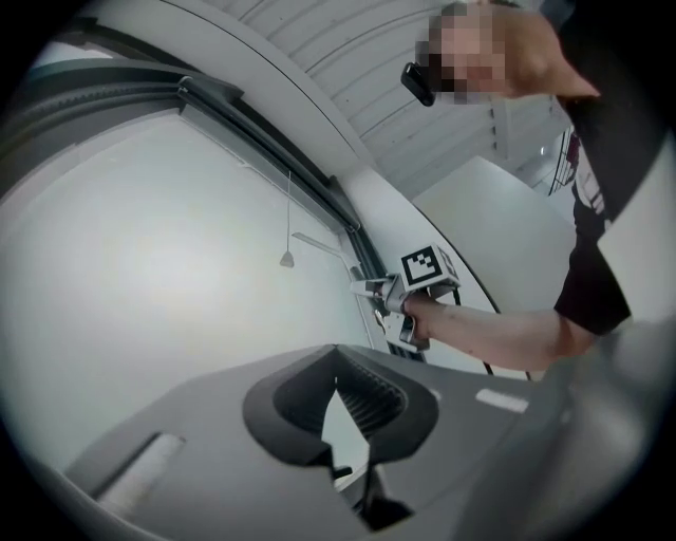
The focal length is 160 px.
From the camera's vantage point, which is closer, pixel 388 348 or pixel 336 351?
pixel 336 351

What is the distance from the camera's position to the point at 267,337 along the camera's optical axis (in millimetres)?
206

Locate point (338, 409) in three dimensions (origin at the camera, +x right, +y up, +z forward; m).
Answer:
(0.003, -0.236, 0.222)

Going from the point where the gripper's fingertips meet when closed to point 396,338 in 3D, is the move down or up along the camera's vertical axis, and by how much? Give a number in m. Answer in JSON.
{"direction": "down", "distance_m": 0.053}

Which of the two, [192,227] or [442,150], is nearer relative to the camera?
[192,227]

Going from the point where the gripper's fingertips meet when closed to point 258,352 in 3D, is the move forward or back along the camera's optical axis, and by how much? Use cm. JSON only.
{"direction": "forward", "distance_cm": 7.3}

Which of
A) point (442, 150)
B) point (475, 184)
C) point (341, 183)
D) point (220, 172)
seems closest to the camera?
point (220, 172)

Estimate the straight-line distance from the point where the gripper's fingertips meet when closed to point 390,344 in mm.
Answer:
361

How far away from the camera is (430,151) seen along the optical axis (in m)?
1.357

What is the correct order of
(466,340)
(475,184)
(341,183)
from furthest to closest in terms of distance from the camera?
(341,183)
(475,184)
(466,340)

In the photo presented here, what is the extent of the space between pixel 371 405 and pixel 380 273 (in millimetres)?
520

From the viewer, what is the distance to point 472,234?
0.437 m

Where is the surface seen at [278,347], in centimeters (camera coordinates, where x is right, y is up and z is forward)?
(-8.5, -11.0, 21.1)

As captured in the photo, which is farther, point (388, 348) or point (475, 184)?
point (475, 184)

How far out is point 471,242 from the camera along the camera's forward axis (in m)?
0.432

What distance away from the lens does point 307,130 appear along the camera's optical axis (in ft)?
2.864

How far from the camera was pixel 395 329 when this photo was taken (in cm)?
23.7

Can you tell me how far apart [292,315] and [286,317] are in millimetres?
14

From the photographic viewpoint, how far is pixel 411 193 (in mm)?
1773

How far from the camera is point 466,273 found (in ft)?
1.337

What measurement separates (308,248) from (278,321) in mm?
254

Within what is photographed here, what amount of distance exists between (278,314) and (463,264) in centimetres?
52.7

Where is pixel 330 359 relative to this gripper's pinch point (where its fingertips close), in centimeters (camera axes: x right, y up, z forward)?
(-1.2, -0.4, -1.4)

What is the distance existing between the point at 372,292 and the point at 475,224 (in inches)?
19.19

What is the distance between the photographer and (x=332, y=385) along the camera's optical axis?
0.098 metres

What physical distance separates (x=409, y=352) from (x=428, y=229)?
0.433 metres

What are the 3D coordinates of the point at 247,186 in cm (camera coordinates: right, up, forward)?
(-23.2, 22.1, 35.6)
